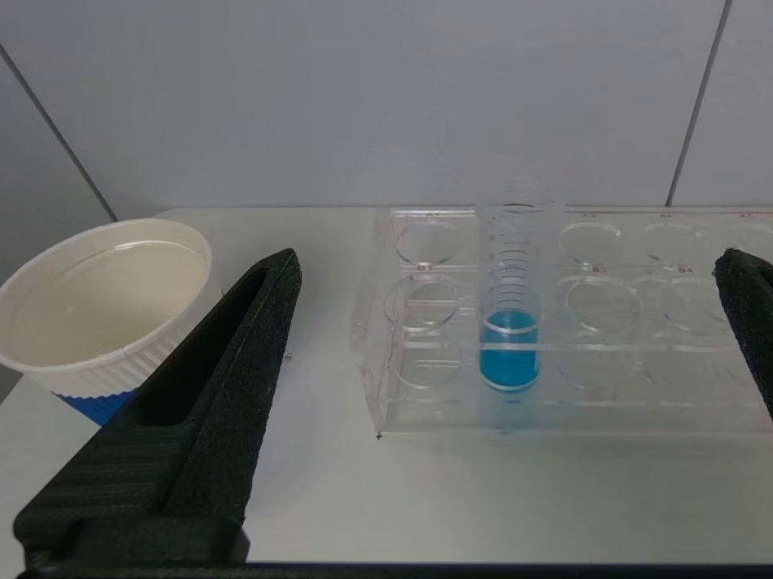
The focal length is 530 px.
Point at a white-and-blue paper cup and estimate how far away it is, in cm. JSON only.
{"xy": [97, 316], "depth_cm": 23.1}
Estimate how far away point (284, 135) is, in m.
0.337
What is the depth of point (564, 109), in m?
0.315
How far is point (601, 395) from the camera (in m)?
0.265
